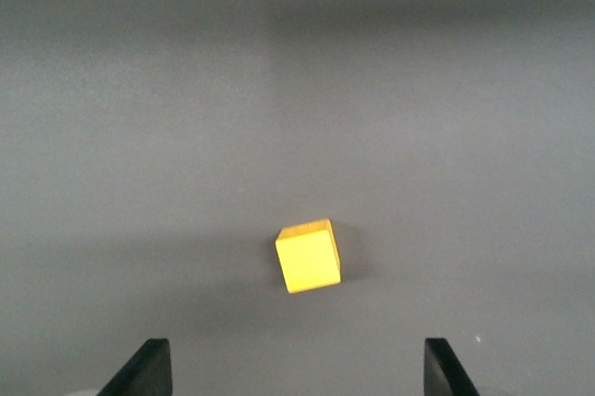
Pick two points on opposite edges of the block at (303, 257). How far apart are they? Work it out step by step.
Real size ≈ 5.4 cm
Edge pixels: (279, 263), (338, 250)
Size in pixels = sqrt((338 - 279)^2 + (263 - 250)^2) = 60 px
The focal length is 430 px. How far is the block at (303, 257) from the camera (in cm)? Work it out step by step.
Distance from the camera = focal length * real size / size in pixels = 430 * 5.4 / 60 = 38.7 cm
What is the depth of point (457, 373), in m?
0.124
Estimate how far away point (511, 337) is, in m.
0.449
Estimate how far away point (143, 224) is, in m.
0.441
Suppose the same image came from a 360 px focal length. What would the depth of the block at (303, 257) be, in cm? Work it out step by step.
Distance from the camera = focal length * real size / size in pixels = 360 * 5.4 / 60 = 32.4 cm
